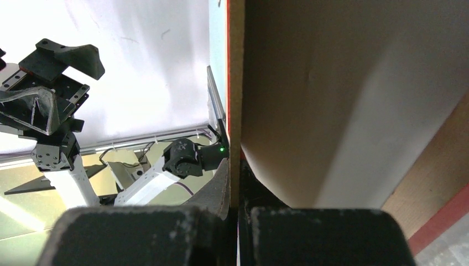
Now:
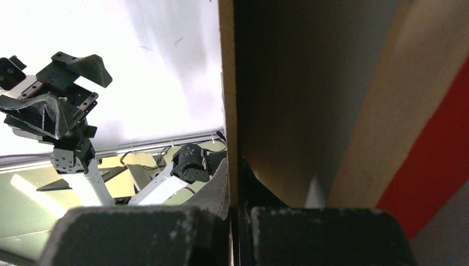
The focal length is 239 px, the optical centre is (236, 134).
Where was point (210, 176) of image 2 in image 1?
[203, 170]
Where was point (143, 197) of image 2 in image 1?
[132, 194]
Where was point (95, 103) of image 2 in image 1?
[86, 96]
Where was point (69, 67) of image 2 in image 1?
[57, 57]
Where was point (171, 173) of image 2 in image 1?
[163, 168]
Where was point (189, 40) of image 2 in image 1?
[177, 32]
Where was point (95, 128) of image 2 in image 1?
[82, 122]
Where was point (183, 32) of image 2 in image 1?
[171, 24]
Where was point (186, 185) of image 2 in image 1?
[178, 180]
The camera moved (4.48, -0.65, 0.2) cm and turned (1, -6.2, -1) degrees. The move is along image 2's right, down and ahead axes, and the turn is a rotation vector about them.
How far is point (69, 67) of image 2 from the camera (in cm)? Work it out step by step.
Match in image 1: (57, 57)
Lens distortion: small
Without the rotation = (57, 57) rotated by (-1, 6.2, 1) degrees = (96, 64)
Parallax in x = 96 - 69 = 27 px
Pixels from centre = 96 - 236 = -140 px
Depth = (focal length * move right - pixels from centre * move ahead) / parallax = (239 * 4.48 - (-140) * 0.2) / 27 = (1070.72 - (-28)) / 27 = 1098.72 / 27 = 40.7 cm
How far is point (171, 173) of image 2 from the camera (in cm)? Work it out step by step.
Match in image 1: (163, 168)
Lens distortion: small
Without the rotation = (163, 168) rotated by (-1, 6.2, 1) degrees = (190, 170)
Parallax in x = 190 - 171 = 19 px
Pixels from centre = 190 - 236 = -46 px
Depth = (focal length * move right - pixels from centre * move ahead) / parallax = (239 * 4.48 - (-46) * 0.2) / 19 = (1070.72 - (-9.2)) / 19 = 1079.92 / 19 = 56.8 cm
